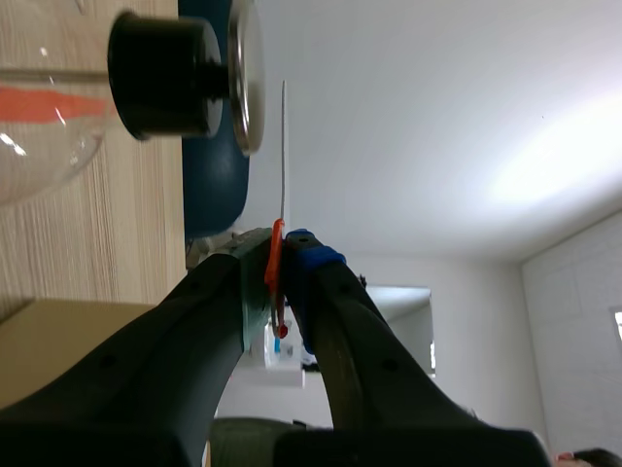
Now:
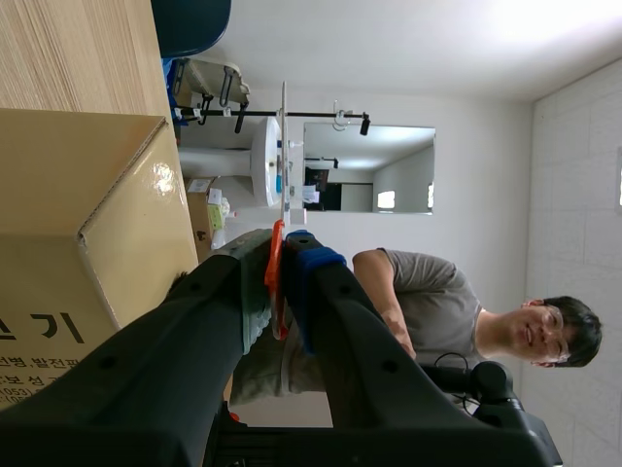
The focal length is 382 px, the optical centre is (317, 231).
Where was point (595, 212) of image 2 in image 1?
[605, 373]
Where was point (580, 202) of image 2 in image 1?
[587, 362]
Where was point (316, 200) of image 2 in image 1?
[315, 360]
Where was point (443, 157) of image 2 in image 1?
[441, 315]
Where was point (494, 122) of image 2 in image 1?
[485, 281]
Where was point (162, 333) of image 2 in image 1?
on the gripper
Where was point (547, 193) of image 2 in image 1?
[551, 352]
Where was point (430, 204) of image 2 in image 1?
[433, 365]
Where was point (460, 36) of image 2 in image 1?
[443, 209]
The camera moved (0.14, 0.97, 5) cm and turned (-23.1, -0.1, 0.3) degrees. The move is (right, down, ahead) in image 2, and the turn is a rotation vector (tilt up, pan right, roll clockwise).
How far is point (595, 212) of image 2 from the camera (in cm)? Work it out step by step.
In image 1: (605, 373)
Lens distortion: small
Without the rotation = (605, 373) rotated by (23.1, 0.1, -0.3) degrees = (589, 212)
Disparity in x = 589 − 595 = -6 px, too small to triangulate
Estimated depth ≈ 191.8 cm
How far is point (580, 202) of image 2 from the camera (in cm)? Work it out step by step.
In image 1: (587, 362)
Lens distortion: small
Without the rotation = (587, 362) rotated by (23.1, 0.1, -0.3) degrees = (574, 202)
Disparity in x = 574 − 580 = -6 px, too small to triangulate
Estimated depth ≈ 201.4 cm
